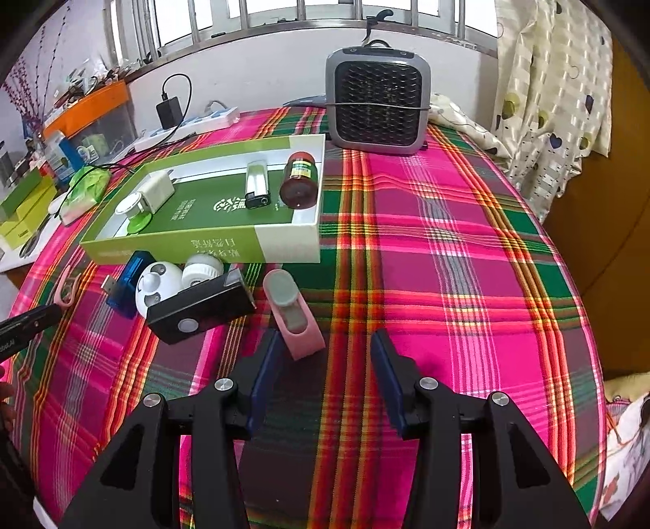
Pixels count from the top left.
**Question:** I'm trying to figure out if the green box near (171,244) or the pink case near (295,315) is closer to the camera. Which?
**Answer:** pink case

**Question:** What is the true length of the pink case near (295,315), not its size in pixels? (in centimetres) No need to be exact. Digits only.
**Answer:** 5

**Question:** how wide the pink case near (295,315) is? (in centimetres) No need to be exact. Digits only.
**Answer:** 2

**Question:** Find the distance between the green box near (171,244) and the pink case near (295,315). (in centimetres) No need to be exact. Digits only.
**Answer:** 11

